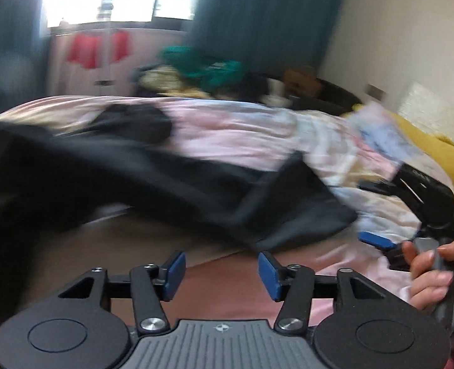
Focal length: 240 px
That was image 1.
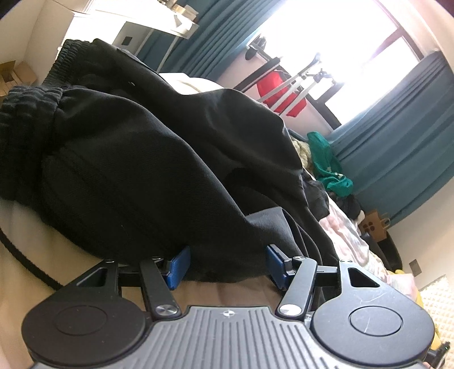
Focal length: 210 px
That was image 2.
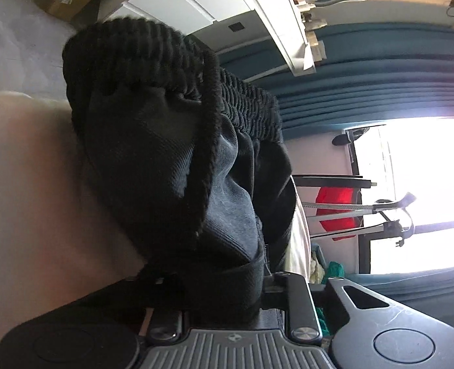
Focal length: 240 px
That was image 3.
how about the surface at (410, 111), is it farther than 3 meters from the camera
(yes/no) no
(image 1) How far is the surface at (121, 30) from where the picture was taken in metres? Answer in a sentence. Measured from the camera, the surface at (121, 30) is 1.12 meters away.
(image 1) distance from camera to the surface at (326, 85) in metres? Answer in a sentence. The surface at (326, 85) lies at roughly 1.90 meters from the camera.
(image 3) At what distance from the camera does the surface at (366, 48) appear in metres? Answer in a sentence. The camera depth at the surface at (366, 48) is 1.59 meters.
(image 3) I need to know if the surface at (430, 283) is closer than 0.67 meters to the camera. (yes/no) no
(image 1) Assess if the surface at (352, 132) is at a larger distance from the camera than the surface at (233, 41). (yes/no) no
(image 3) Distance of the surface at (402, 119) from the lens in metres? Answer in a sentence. The surface at (402, 119) sits 1.54 meters from the camera.
